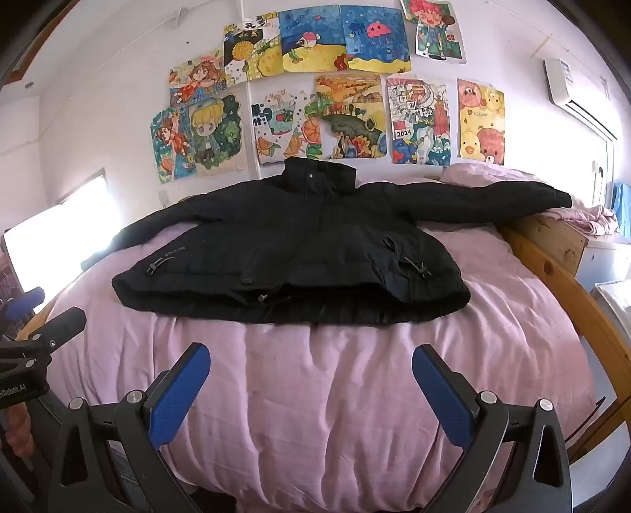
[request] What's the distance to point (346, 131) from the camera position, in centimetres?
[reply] About 82 centimetres
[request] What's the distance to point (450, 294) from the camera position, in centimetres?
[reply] About 23 centimetres
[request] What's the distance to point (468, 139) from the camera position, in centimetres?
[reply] About 74 centimetres
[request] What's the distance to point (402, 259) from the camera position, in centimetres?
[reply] About 29 centimetres
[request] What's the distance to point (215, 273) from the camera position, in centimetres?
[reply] About 29 centimetres
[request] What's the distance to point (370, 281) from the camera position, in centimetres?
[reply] About 24 centimetres
